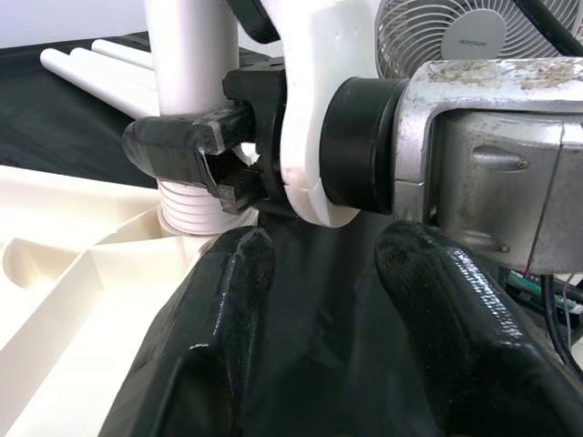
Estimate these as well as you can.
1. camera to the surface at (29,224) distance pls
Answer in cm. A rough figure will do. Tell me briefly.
The range from the camera to the surface at (29,224) is 23cm.
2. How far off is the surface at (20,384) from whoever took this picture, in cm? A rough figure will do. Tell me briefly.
The surface at (20,384) is at a depth of 16cm.
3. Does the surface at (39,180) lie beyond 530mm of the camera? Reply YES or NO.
NO.
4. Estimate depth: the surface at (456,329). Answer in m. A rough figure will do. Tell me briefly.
The surface at (456,329) sits 0.06m from the camera.
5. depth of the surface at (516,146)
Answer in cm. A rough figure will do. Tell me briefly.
Measured from the camera, the surface at (516,146) is 8cm away.
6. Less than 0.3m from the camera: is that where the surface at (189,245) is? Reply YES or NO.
YES.
